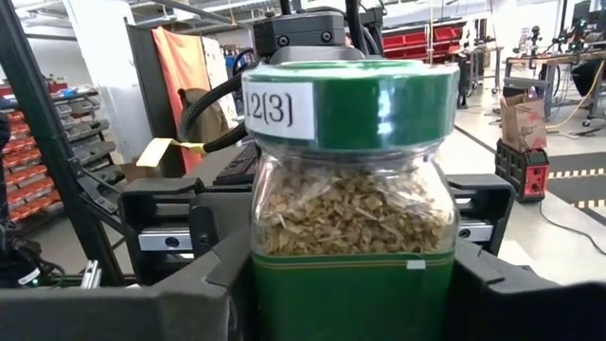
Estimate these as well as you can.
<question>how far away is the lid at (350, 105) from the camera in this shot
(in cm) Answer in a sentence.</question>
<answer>The distance between the lens and the lid at (350, 105) is 5.8 cm.</answer>
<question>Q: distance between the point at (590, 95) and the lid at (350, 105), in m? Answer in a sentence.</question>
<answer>Measured point to point, the point at (590, 95) and the lid at (350, 105) are 5.045 m apart.</answer>
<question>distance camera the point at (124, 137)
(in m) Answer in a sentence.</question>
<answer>The range from the camera to the point at (124, 137) is 3.582 m.</answer>
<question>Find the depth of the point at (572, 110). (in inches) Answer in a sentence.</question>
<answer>The point at (572, 110) lies at roughly 153.3 in from the camera.</answer>
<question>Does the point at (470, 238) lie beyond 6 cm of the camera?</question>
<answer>Yep</answer>
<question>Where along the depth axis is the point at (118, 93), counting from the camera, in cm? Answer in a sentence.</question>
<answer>The point at (118, 93) appears at a camera distance of 340.1 cm.</answer>
